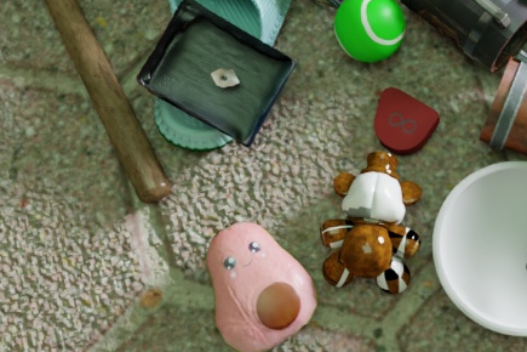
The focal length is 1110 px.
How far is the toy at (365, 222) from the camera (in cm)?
95.7
